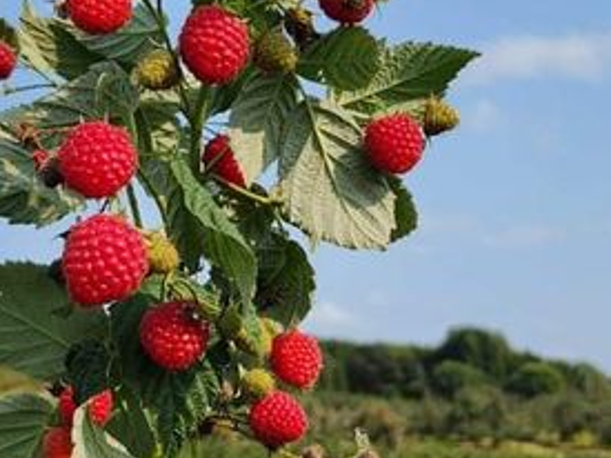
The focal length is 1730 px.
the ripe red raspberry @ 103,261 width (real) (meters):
0.022
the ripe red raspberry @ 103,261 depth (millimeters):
400
